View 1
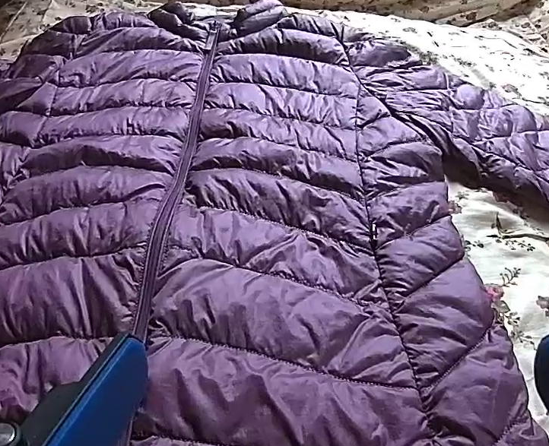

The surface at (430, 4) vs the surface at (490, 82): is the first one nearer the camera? no
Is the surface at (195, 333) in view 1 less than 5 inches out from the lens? no
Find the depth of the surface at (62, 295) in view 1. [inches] 9.9 inches
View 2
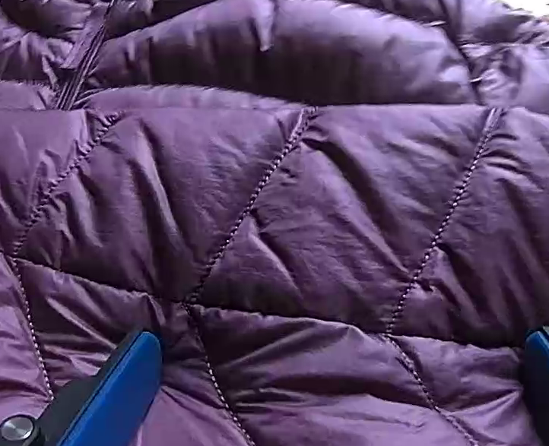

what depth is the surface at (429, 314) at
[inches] 4.5 inches
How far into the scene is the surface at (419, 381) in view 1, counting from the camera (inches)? 9.0 inches
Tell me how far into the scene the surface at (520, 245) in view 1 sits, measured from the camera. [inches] 13.5 inches
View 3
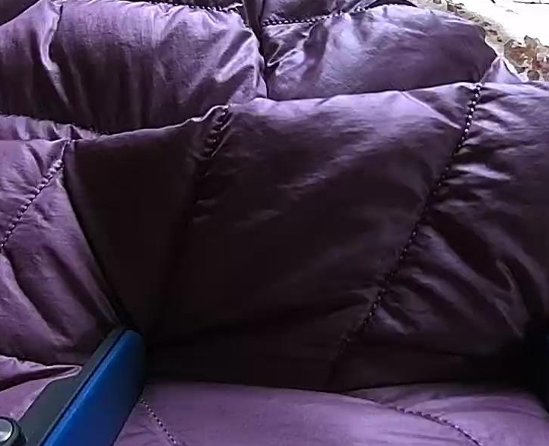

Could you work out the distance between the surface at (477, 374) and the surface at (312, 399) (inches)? 1.5 inches
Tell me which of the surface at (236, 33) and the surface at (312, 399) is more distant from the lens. the surface at (236, 33)
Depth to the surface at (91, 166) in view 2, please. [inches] 5.5 inches
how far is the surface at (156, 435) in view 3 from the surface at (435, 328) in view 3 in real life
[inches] 2.5 inches
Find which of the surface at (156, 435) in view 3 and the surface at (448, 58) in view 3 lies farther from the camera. the surface at (448, 58) in view 3
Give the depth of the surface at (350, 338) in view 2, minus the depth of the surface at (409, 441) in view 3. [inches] 1.4 inches
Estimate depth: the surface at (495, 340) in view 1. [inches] 9.7 inches
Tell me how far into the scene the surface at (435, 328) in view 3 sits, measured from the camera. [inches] 3.6 inches
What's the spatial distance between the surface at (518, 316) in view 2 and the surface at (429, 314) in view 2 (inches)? 1.0 inches
